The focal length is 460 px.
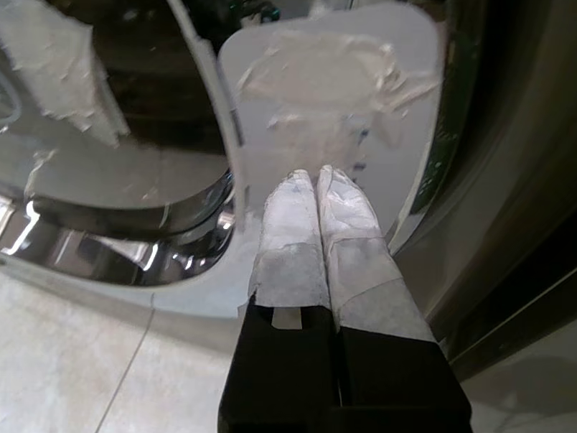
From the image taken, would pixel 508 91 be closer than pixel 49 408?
Yes

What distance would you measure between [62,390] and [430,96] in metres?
0.709

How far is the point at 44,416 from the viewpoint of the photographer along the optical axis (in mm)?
655

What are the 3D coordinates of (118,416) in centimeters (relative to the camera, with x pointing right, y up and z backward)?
(-23.7, -27.9, -65.1)

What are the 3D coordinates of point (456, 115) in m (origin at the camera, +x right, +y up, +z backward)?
(0.051, 0.031, -0.143)

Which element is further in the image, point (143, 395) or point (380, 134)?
point (143, 395)

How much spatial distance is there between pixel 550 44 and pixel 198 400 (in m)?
0.642

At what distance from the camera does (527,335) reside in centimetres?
32.6

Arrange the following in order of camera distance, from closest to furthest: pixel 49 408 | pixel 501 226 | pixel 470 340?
pixel 501 226 < pixel 470 340 < pixel 49 408

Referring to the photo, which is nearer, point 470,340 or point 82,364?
point 470,340

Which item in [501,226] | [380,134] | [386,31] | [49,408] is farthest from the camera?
[49,408]

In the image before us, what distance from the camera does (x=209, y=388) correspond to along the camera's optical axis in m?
0.663

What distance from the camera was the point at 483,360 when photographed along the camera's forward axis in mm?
401

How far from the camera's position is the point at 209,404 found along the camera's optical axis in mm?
655

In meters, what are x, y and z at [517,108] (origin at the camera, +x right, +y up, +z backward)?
(0.071, 0.034, -0.146)

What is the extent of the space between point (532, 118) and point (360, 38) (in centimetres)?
6.6

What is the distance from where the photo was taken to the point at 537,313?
307 millimetres

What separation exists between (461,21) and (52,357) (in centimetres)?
74.5

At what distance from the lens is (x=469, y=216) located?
0.684ft

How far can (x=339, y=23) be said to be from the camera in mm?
124

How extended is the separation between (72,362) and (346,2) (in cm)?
71.4

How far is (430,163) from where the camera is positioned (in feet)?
0.524

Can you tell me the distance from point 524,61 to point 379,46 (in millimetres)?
41
